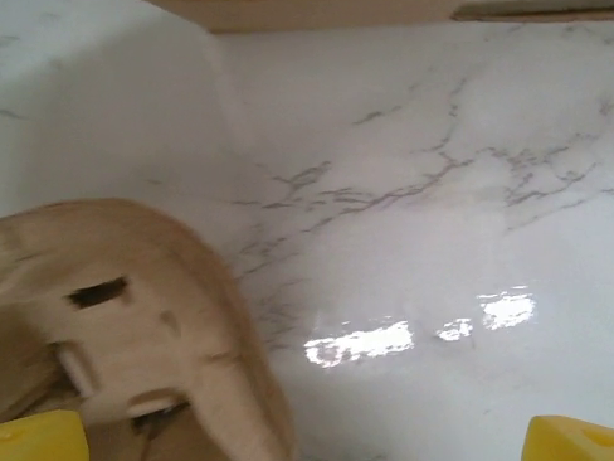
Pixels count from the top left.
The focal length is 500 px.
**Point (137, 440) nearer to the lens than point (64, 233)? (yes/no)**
No.

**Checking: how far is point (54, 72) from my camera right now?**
Approximately 15.3cm.

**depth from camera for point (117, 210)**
Approximately 10.6cm.

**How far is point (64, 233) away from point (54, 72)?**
Approximately 7.5cm.

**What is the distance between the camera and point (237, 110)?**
Approximately 15.1cm.

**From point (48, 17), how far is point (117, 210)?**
Approximately 8.2cm.

